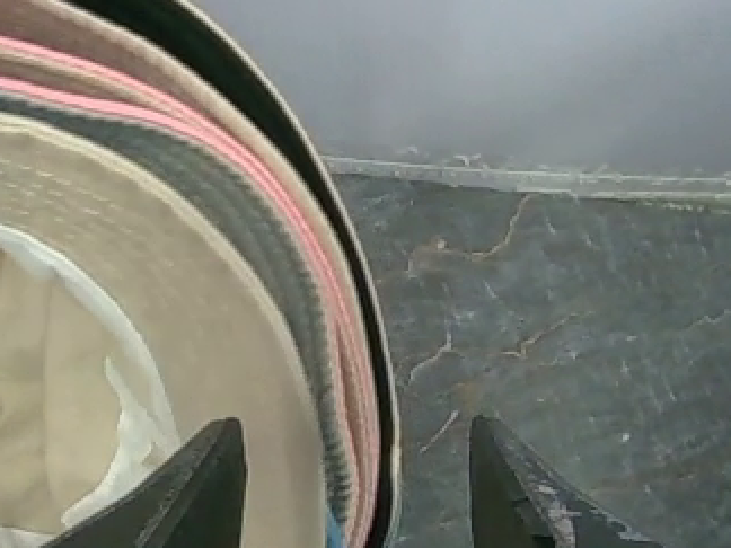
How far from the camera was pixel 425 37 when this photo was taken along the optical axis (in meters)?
0.440

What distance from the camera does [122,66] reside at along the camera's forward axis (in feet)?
0.602

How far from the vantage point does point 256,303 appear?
0.160 meters

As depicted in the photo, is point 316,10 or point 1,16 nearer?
point 1,16

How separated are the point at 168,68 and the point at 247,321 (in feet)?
0.188

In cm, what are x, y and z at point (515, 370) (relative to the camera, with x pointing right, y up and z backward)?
(9.0, -5.8, -52.6)

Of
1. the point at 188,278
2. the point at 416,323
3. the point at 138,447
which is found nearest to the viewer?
the point at 188,278

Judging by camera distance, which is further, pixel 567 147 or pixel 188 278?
pixel 567 147

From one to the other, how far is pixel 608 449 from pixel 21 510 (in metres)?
0.350

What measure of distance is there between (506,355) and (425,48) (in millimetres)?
188

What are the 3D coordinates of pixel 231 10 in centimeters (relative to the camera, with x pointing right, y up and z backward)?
(-6.2, 12.2, -41.5)

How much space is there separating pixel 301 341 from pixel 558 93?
327 millimetres

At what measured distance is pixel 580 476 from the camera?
51.1 cm

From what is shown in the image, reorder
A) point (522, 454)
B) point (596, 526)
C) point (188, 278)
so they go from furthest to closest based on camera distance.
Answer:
point (188, 278), point (522, 454), point (596, 526)

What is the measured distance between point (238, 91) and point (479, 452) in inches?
4.42

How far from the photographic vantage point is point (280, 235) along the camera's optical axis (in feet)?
0.656

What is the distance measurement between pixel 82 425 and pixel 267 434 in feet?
0.389

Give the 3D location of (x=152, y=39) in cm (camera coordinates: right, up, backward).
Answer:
(-4.8, 5.2, -20.1)

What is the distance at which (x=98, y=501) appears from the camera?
10.64 inches

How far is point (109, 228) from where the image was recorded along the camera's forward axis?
16.8 centimetres

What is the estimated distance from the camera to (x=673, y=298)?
22.71 inches

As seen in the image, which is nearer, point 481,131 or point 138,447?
point 138,447

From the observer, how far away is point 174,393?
19.6cm
